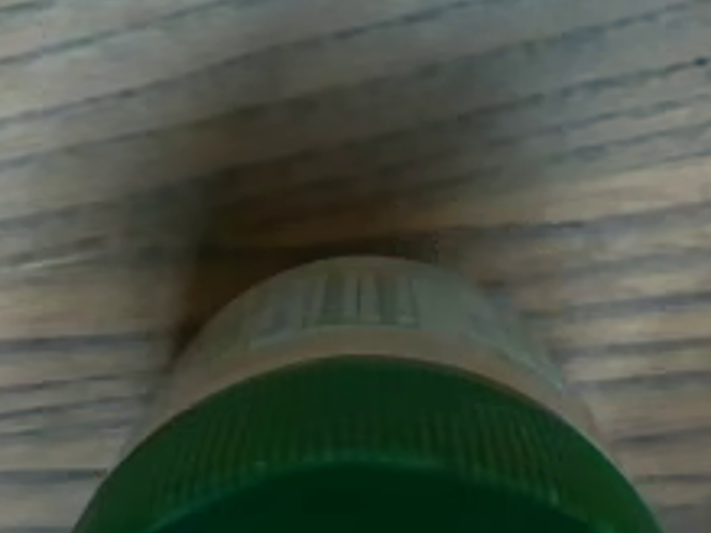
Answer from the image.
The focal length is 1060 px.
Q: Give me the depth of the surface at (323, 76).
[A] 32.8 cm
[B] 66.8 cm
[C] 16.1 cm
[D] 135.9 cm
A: [C] 16.1 cm
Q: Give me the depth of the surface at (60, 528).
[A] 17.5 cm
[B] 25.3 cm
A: [A] 17.5 cm
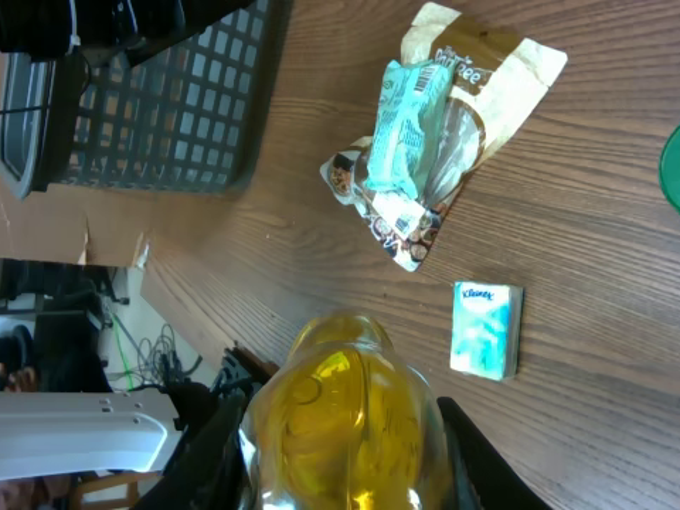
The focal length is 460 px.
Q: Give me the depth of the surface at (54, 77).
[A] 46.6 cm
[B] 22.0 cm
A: [A] 46.6 cm
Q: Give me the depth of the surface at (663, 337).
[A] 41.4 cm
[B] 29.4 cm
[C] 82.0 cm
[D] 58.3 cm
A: [B] 29.4 cm
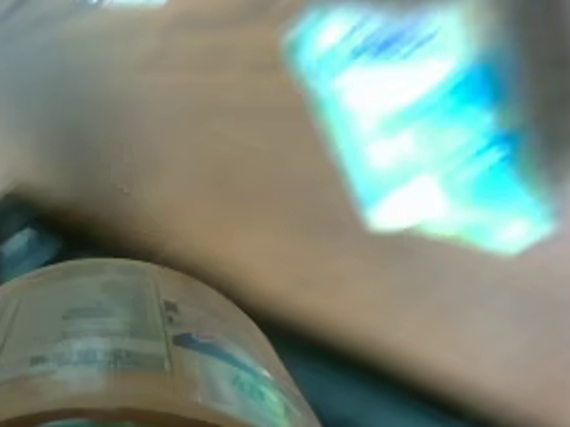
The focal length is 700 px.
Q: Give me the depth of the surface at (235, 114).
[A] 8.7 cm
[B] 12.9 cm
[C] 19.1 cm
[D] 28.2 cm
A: [D] 28.2 cm
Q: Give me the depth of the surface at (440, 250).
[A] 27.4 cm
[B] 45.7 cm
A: [A] 27.4 cm
